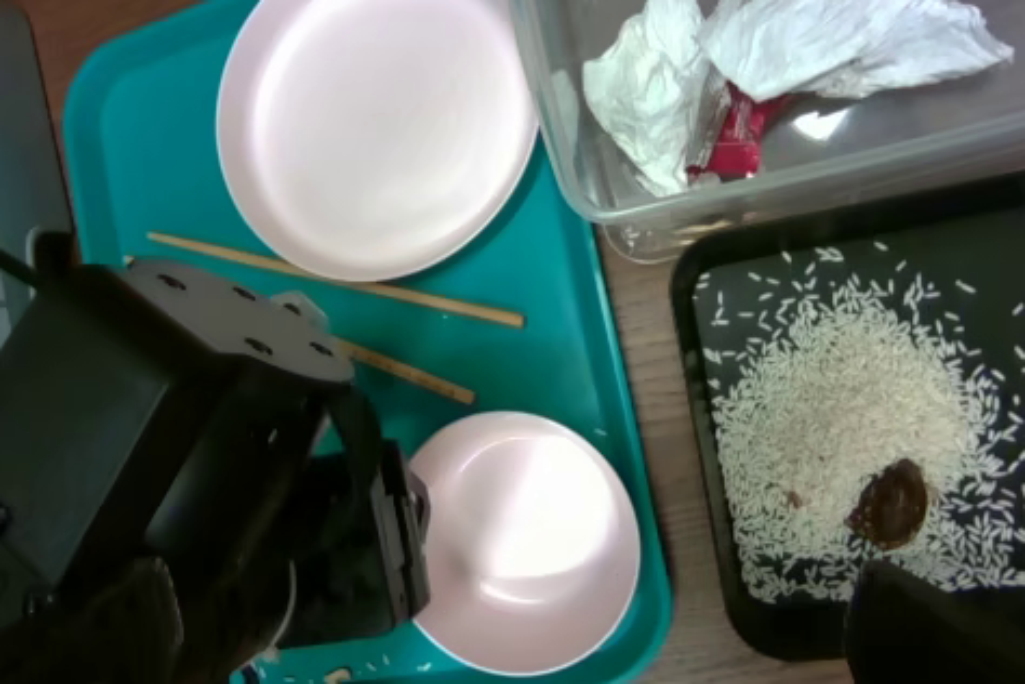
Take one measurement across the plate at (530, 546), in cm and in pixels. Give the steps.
Actual size: about 12.3 cm
Edge pixels: (523, 413), (530, 673)
Apparent size = sqrt((530 - 523)^2 + (673 - 413)^2) = 260 px
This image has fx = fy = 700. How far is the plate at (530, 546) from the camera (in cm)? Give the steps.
Depth = focal length * actual size / apparent size = 700 * 12.3 / 260 = 33.1 cm
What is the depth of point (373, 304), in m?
0.391
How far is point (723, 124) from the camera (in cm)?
31.4
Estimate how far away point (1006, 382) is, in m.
0.310
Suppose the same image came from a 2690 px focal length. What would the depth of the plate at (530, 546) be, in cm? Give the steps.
Depth = focal length * actual size / apparent size = 2690 * 12.3 / 260 = 127.3 cm
